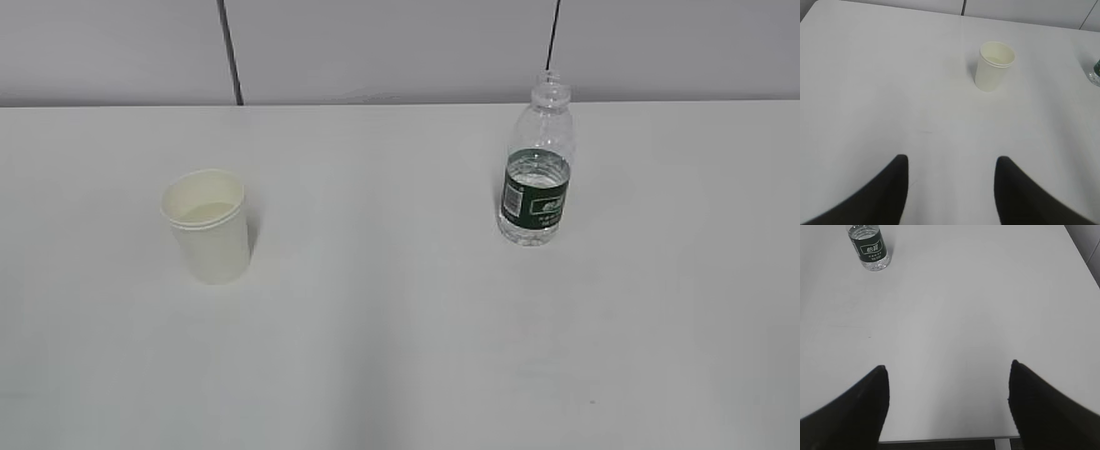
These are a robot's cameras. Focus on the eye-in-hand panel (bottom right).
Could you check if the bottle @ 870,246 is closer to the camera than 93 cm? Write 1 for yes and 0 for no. 1
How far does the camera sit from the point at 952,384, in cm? 34.1 cm, roughly.
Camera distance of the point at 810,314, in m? Looks like 0.430 m.
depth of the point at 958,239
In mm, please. It's 553 mm away.
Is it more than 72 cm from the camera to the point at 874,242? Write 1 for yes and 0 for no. 0
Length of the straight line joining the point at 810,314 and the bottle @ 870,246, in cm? Roughly 17.0 cm in a straight line.
